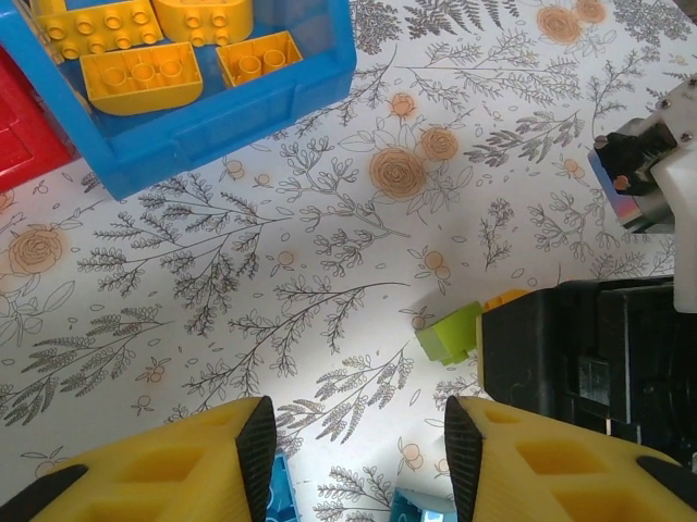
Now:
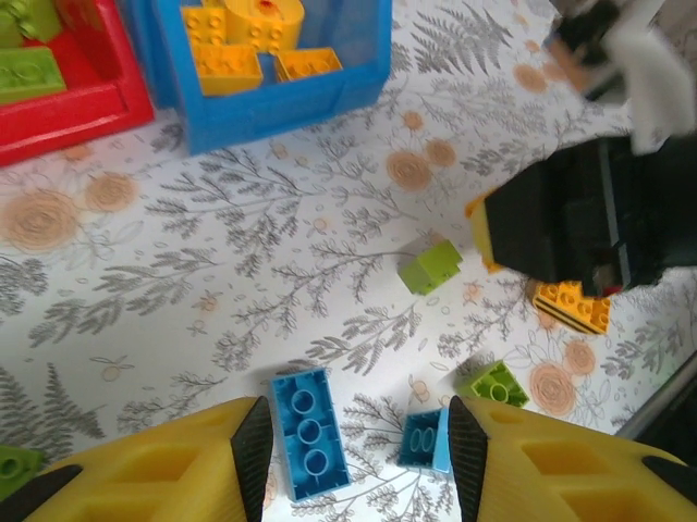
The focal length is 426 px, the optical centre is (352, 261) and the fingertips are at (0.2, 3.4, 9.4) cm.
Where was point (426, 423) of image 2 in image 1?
[414, 510]
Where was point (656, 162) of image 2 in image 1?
out of view
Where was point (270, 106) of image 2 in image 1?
[202, 127]
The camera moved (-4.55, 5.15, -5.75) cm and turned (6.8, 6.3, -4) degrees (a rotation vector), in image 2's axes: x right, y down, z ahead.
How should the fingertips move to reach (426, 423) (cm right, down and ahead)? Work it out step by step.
In image 1: (414, 510)
Lens distortion: small
With the camera's turn undone = (414, 510) rotated by (-6.8, -6.3, 4) degrees = (349, 583)
Disparity in y = 583 - 423 = 160 px
Pixels from centre = 583 - 261 = 322 px
Depth = (focal length * move down - pixels from centre * move ahead) / disparity = (426 * 5.15 - 322 * (-5.75)) / 160 = (2193.9 - (-1851.5)) / 160 = 4045.4 / 160 = 25.3 cm
Right of the camera = (x - centre x) * depth / focal length = (426 - 352) * 25.3 / 426 = 4.4 cm
Down from the camera = (y - centre y) * depth / focal length = (423 - 261) * 25.3 / 426 = 9.6 cm
From the fingertips = (right, down, depth) - fingertips = (4.4, 9.6, 25.3) - (0.2, 3.4, 9.4) = (4.2, 6.2, 15.9) cm
Is that point where the fingertips would close? no
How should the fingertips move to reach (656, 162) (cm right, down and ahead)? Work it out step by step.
In image 1: out of view, so can't triangulate
Estimated depth ≈ 17.0 cm
Right of the camera ≈ 12.3 cm
Down from the camera ≈ -4.0 cm
From the fingertips = (right, down, depth) - fingertips = (12.3, -4.0, 17.0) - (0.2, 3.4, 9.4) = (12.1, -7.4, 7.6) cm
Is that point where the fingertips would close? no
